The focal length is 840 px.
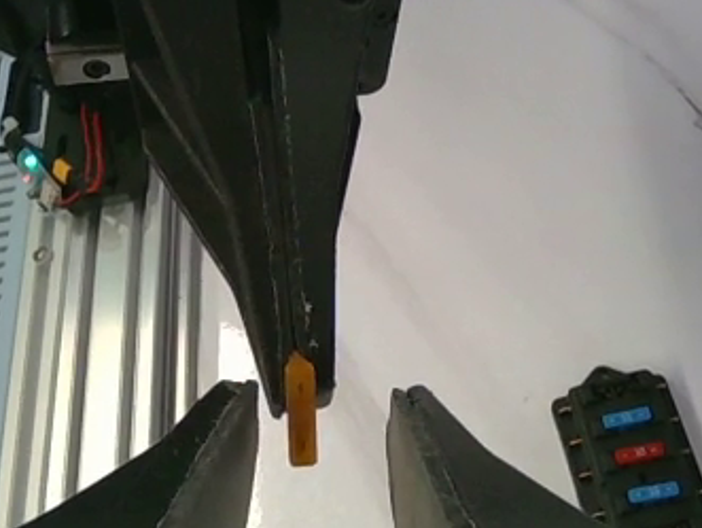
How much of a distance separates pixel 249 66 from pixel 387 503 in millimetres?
284

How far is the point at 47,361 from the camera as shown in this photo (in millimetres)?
467

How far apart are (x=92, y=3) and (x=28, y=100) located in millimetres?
413

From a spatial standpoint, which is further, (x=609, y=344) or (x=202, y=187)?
(x=609, y=344)

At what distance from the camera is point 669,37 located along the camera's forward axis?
1.532 feet

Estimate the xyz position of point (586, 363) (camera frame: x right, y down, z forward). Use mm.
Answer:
(112, 47, 396)

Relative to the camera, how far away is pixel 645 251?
0.413m

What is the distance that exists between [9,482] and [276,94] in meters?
0.366

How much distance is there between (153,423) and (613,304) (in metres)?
0.242

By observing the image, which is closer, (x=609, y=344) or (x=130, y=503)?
(x=130, y=503)

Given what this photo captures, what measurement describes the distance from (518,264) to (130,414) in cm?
21.9

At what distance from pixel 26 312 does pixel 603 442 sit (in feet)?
1.082

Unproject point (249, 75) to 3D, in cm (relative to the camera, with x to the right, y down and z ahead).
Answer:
(-1.8, -3.3, 14.6)

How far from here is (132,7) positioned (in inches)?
6.46

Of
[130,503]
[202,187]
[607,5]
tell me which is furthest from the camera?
[607,5]

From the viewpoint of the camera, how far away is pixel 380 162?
1.554ft

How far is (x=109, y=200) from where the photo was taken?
0.505 metres

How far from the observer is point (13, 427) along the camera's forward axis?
45.2 cm

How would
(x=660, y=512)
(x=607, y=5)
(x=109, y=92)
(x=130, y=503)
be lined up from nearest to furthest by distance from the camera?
(x=130, y=503) < (x=660, y=512) < (x=607, y=5) < (x=109, y=92)

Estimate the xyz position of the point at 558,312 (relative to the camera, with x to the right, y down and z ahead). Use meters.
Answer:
(0.102, 0.024, 0.410)

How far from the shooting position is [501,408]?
1.296ft

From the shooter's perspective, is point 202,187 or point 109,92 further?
point 109,92

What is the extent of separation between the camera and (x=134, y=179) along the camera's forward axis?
501 millimetres
